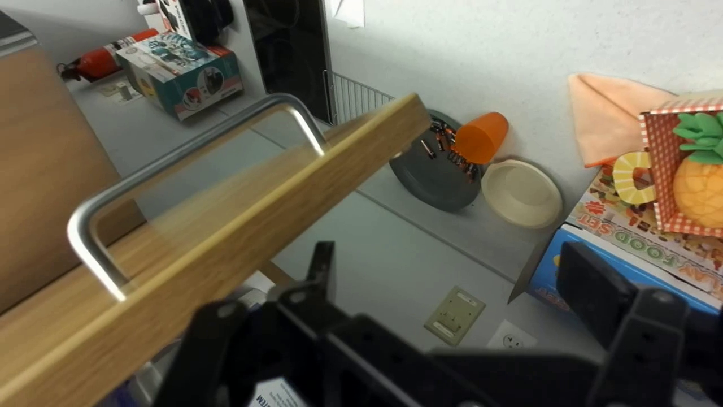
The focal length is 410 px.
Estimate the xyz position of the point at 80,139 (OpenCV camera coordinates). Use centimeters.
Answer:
(-28.2, -6.4, 41.4)

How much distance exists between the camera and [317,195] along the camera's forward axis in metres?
0.169

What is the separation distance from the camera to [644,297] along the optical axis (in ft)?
0.376

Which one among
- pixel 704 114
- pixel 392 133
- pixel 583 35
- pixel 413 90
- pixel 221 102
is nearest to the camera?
pixel 392 133

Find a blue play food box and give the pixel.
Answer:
(637, 282)

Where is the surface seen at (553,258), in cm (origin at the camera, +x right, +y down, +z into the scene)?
(28.8, 8.2, 62.8)

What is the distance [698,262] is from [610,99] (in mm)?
251

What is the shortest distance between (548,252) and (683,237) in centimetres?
17.4

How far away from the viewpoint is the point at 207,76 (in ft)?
4.058

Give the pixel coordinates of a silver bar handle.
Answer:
(182,152)

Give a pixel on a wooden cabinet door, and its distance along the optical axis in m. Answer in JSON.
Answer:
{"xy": [243, 243], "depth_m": 0.151}

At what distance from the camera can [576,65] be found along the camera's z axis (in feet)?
2.052

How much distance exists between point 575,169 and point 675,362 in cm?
71.7

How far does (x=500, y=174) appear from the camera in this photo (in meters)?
0.825

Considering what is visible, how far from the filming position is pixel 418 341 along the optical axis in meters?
0.788

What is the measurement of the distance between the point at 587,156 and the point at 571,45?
6.93 inches

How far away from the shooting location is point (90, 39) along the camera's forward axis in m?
1.469

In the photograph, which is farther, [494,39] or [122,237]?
[494,39]

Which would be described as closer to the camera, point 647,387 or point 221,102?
point 647,387

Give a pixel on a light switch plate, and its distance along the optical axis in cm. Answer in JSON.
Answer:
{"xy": [455, 316], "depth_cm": 81.5}

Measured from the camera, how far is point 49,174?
40.5cm
